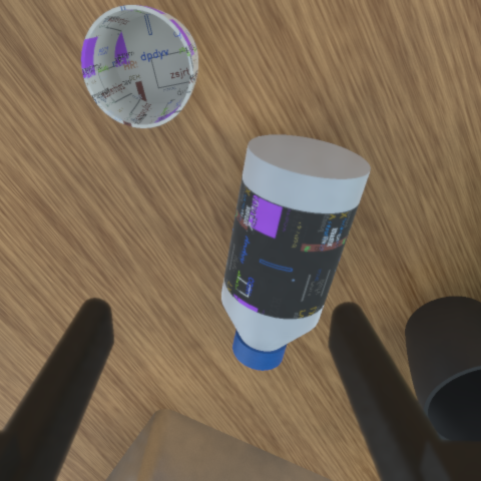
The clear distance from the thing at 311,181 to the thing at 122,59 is 3.2 centimetres.
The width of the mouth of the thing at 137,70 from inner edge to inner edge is 4.3 centimetres.
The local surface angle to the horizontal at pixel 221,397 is 0°.
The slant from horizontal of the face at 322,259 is 31°.
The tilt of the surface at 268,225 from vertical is 62°.
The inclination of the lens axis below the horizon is 60°.
